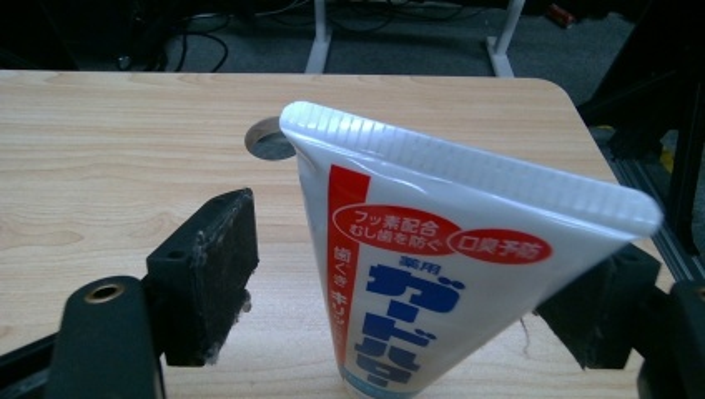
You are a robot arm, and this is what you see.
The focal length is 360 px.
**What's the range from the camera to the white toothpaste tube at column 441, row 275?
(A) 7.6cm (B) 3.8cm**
A

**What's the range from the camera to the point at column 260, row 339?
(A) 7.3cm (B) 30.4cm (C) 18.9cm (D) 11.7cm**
C

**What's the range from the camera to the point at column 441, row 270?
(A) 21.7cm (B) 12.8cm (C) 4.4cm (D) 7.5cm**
D

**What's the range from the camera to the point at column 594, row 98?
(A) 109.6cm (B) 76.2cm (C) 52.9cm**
A

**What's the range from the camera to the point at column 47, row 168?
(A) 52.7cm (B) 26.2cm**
B

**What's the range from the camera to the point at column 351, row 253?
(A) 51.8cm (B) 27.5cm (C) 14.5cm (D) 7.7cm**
D

